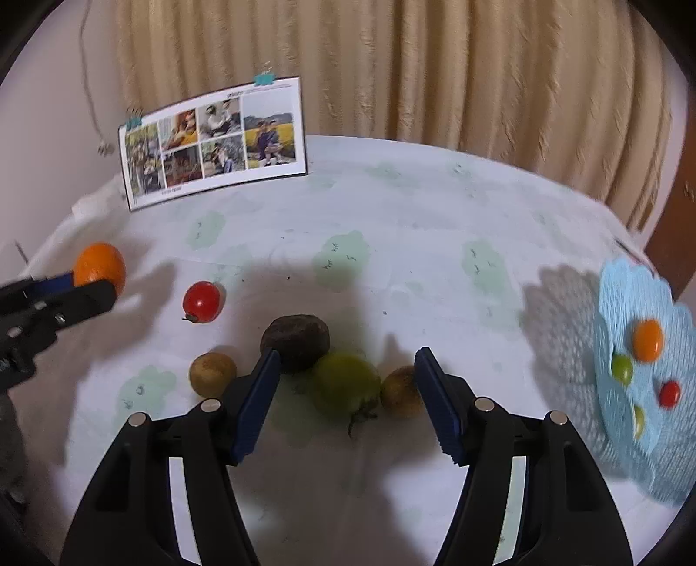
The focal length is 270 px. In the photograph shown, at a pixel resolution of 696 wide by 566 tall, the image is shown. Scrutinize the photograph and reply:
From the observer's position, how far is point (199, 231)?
249mm

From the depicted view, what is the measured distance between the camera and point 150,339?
6.10 inches

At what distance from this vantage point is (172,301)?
181 millimetres

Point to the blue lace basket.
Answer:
(627, 439)

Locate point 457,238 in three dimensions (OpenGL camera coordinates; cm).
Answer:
(10.5, 4.3, -23.0)

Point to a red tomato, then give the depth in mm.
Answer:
(202, 302), 156 mm

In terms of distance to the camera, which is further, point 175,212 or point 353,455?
point 175,212

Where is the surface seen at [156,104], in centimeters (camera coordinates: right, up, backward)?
(-67.1, 64.3, -60.3)

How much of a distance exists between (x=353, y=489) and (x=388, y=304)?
0.117m

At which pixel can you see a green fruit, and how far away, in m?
[346, 385], 0.112 m

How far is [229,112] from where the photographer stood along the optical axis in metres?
0.274

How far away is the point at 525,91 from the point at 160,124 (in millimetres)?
898

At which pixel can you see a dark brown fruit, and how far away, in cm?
[296,340], 13.1 cm

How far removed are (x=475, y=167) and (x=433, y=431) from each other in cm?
37.9

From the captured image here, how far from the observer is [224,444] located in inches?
2.39

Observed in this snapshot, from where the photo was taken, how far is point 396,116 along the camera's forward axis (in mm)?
642

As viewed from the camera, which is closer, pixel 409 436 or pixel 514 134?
pixel 409 436

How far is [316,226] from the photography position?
9.64 inches

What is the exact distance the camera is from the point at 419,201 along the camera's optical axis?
27.9 cm

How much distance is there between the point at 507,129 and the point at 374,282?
809 millimetres

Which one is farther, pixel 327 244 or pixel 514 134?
pixel 514 134
